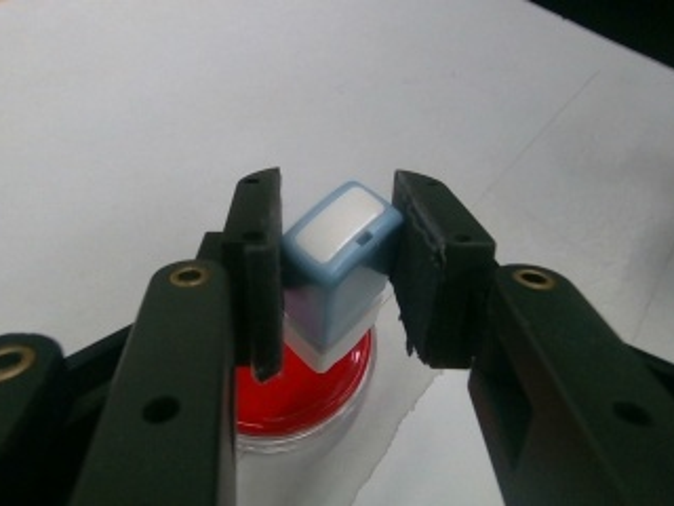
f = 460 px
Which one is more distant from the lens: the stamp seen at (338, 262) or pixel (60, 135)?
pixel (60, 135)
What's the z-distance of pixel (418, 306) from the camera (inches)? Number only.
3.5
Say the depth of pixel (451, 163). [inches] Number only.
10.2
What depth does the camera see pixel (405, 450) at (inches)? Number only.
6.3
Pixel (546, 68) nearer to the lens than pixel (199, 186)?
No
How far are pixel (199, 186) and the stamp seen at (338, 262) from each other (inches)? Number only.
5.6
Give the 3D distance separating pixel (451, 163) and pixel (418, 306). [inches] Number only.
7.4
